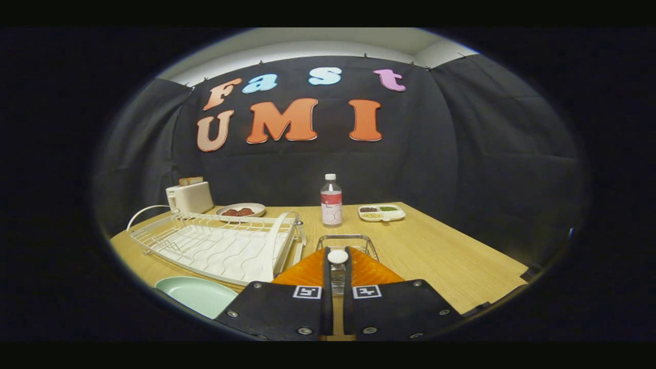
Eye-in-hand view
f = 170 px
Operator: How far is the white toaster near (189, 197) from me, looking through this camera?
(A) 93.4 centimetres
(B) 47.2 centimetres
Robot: (B)
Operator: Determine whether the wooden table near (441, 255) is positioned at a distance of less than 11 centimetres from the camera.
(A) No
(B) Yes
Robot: (A)
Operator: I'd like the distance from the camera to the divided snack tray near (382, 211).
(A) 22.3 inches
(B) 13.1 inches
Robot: (A)
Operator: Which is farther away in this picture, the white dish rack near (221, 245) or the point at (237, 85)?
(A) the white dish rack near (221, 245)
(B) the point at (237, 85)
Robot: (B)
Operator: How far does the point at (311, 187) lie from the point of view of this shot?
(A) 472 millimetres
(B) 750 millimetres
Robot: (B)
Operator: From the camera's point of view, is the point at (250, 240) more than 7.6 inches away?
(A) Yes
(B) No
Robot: (A)
